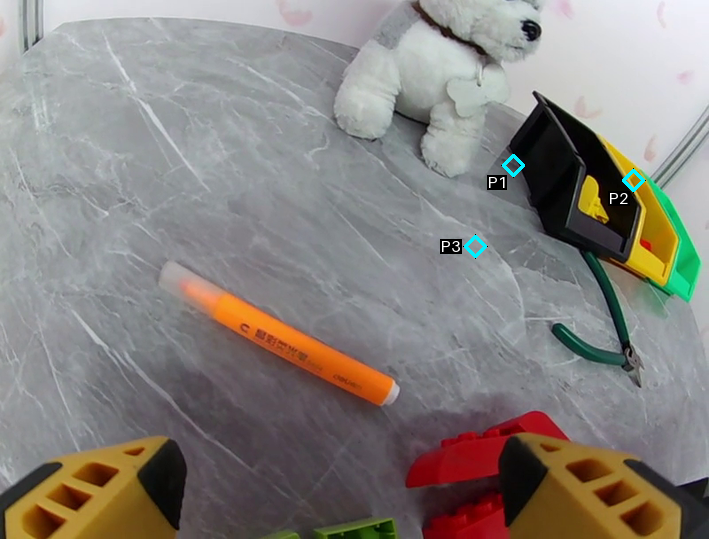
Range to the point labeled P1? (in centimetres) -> Roughly 37.4 centimetres.
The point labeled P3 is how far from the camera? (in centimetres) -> 27.4 centimetres or so.
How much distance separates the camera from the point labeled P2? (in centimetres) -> Somewhere near 40.5 centimetres.
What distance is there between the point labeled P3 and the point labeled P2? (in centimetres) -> Just about 37.4 centimetres.
